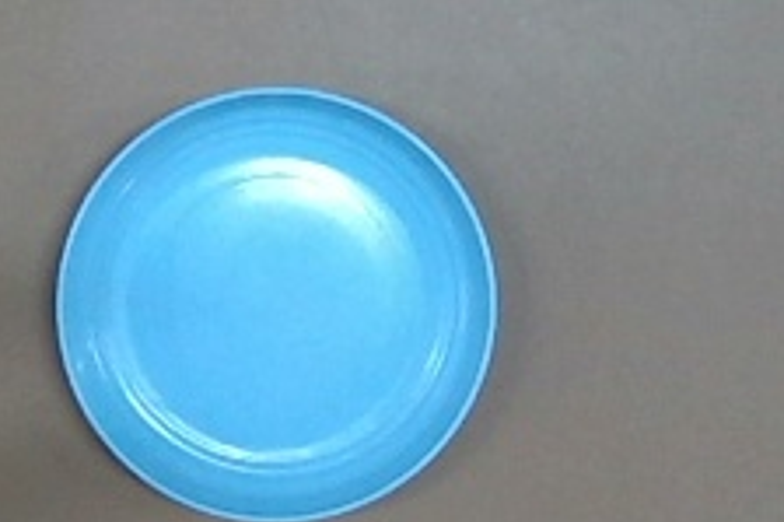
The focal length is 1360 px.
Question: In the real world, how wide is the blue plate?
Answer: About 0.197m, judging by the image.

Question: Could you estimate how far the blue plate is from the camera?
Answer: The blue plate sits about 0.627m away.

